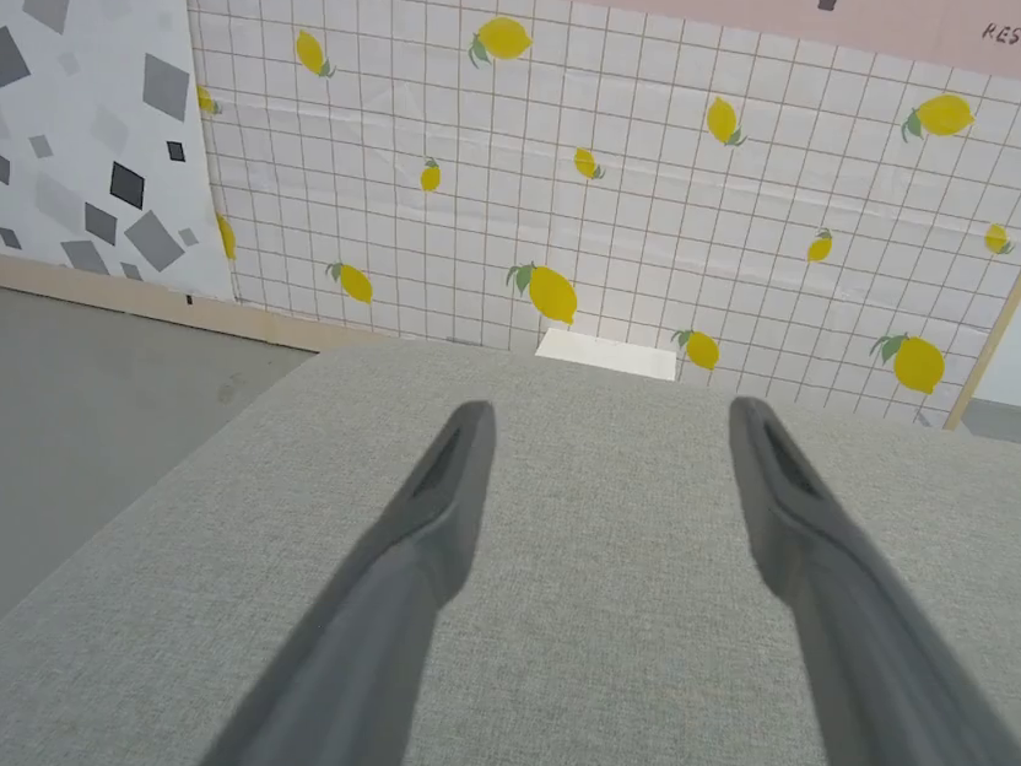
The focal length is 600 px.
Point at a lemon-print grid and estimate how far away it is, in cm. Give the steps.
Position in the image: (679, 239)
Edge pixels: (591, 332), (644, 16)
Apparent size = √((644 - 591)² + (332 - 16)²) = 320 px
True size ≈ 44.9 cm
Distance from the camera = focal length × true size / apparent size = 600 × 44.9 / 320 = 84.2 cm
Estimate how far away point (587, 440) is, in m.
0.374
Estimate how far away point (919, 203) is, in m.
0.812
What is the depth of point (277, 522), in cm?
29.7
